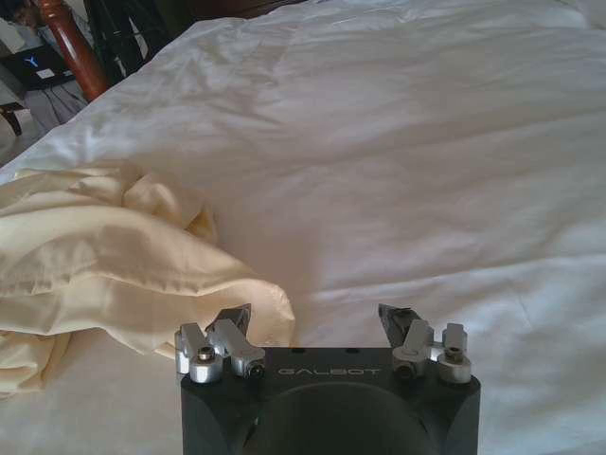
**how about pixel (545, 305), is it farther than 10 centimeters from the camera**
yes

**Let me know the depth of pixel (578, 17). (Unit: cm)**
57.8 centimeters

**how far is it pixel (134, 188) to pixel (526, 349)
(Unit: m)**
0.327 meters

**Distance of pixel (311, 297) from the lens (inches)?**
11.3 inches

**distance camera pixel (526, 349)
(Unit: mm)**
218 millimeters

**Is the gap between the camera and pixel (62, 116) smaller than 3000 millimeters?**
yes

